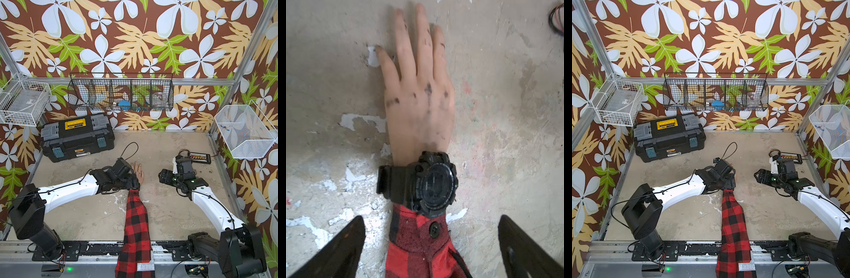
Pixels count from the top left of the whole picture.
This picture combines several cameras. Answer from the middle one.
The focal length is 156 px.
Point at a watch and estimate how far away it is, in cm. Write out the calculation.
Pixel: (429, 185)
Endpoints: (377, 181), (457, 186)
Size in pixels = √((457 - 377)² + (186 - 181)²) = 80 px
Actual size ≈ 7.5 cm
Depth = focal length × actual size / size in pixels = 156 × 7.5 / 80 = 14.6 cm
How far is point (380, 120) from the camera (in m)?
0.179
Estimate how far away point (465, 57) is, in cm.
22.6
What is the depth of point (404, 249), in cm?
14.6
